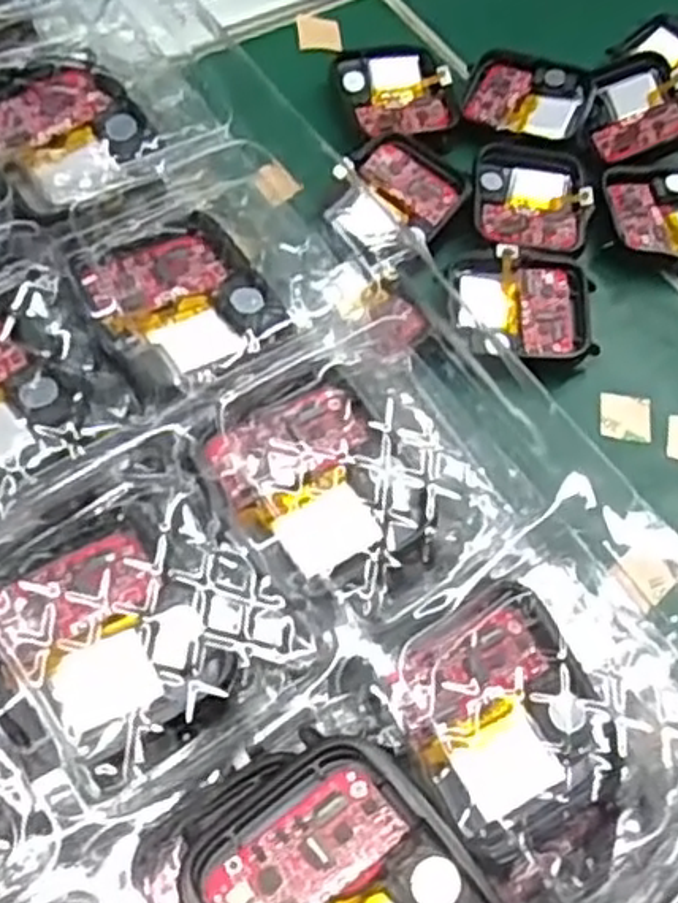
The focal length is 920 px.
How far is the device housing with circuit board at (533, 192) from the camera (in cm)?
29.7
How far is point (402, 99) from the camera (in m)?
0.307
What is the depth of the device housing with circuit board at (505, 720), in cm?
16.6
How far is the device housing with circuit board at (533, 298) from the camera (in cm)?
27.9
